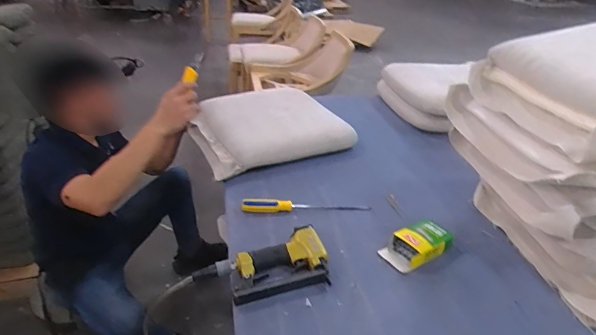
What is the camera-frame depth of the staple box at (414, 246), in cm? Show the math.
Edges: (385, 261), (443, 228)
Physical span across the line of sight ≈ 13.9 cm
Span in pixels = √((443 - 385)² + (261 - 228)²) = 67 px
Focal length ≈ 400 px
Distance from the camera = focal length · physical span / span in pixels = 400 · 13.9 / 67 = 83.0 cm
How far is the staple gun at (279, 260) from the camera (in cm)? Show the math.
Edges: (230, 276), (328, 254)
Physical span across the line of sight ≈ 19.0 cm
Span in pixels = √((328 - 230)² + (276 - 254)²) = 100 px
Distance from the camera = focal length · physical span / span in pixels = 400 · 19.0 / 100 = 76.0 cm
